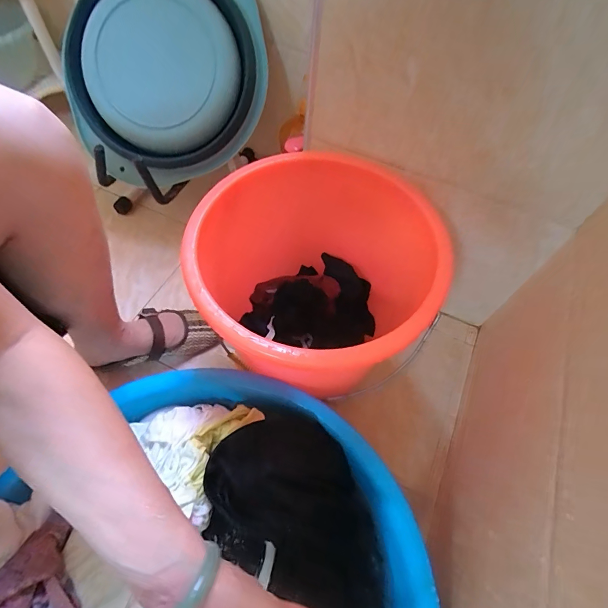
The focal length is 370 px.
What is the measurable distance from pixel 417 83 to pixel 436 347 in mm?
462

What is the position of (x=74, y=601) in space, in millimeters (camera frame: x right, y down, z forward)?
(-205, 266, 328)

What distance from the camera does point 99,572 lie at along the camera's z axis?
34.4 centimetres

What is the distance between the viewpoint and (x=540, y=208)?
19.61 inches

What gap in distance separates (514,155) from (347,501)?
47.9cm

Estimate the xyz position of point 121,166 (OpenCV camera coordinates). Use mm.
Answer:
(-351, -264, 706)

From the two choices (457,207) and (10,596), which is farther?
(457,207)

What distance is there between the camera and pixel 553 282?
52.0 cm

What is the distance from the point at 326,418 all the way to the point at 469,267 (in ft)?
1.174

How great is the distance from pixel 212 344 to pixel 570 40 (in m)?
0.628

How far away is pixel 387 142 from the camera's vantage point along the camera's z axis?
0.537 meters

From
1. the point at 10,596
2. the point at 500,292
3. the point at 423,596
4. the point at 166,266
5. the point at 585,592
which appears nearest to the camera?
the point at 585,592

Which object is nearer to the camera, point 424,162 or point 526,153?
point 526,153

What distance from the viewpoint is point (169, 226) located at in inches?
32.95

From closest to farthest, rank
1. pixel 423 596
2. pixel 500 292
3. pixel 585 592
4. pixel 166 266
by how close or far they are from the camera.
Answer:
pixel 585 592
pixel 423 596
pixel 500 292
pixel 166 266

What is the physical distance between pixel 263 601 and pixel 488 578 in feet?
0.777

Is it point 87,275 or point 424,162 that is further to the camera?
point 424,162

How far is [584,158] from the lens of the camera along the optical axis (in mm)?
446

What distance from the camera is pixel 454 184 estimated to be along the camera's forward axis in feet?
1.731

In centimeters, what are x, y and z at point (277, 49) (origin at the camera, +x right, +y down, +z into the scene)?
(-4.9, -47.4, 68.4)

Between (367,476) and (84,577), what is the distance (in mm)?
295

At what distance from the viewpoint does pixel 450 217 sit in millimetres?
557

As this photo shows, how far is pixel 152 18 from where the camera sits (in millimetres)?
638
